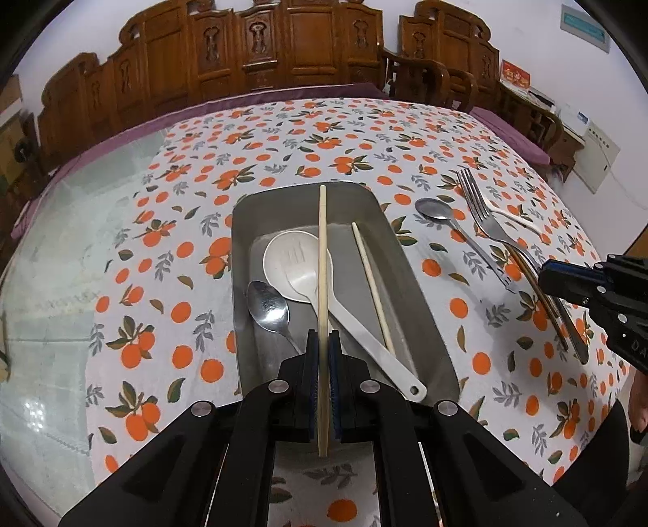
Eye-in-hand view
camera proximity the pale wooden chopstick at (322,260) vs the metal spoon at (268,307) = The pale wooden chopstick
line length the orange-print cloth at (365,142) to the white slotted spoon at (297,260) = 283 mm
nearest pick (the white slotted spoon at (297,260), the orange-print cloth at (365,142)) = The white slotted spoon
